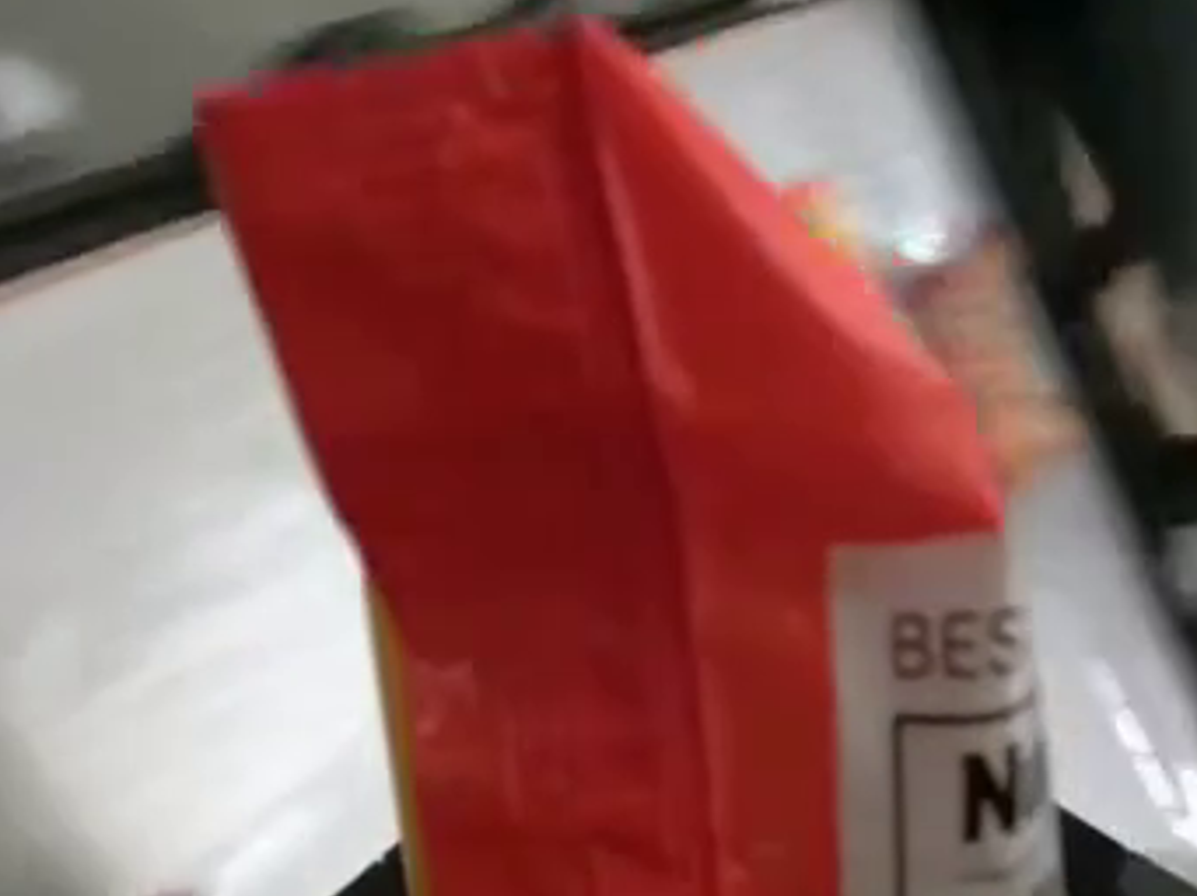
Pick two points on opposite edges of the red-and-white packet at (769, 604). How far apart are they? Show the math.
Physical size ≈ 3.3 cm
Opposite edges: (386, 697), (1006, 548)
Size in pixels = √((1006 - 386)² + (697 - 548)²) = 638 px
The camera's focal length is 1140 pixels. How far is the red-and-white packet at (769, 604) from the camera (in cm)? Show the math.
Depth = focal length × physical size / size in pixels = 1140 × 3.3 / 638 = 5.9 cm
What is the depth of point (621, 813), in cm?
6.0
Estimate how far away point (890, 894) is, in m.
0.060
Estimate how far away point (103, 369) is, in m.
0.307
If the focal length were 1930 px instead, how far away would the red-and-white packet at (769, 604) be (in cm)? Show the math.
Depth = focal length × physical size / size in pixels = 1930 × 3.3 / 638 = 10.0 cm
